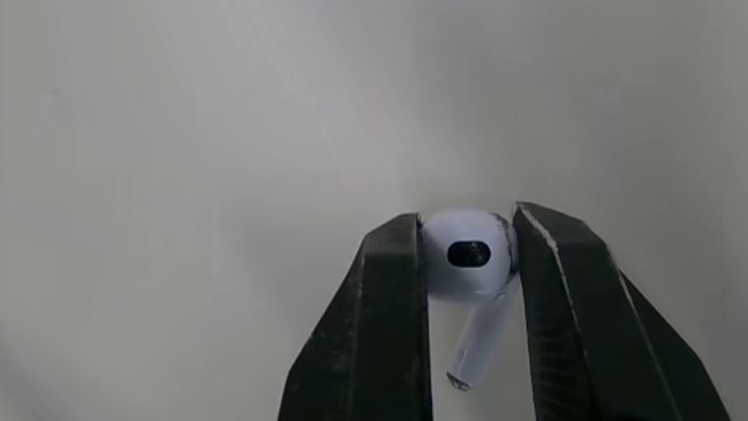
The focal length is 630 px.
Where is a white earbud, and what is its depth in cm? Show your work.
Position in the image: (471, 254)
Edge pixels: (466, 208), (483, 375)
Apparent size = sqrt((483 - 466)**2 + (375 - 208)**2) = 168 px
Actual size ~ 2.8 cm
Distance = focal length * actual size / apparent size = 630 * 2.8 / 168 = 10.5 cm
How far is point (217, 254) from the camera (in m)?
0.116
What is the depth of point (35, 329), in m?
0.123
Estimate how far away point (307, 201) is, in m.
0.113
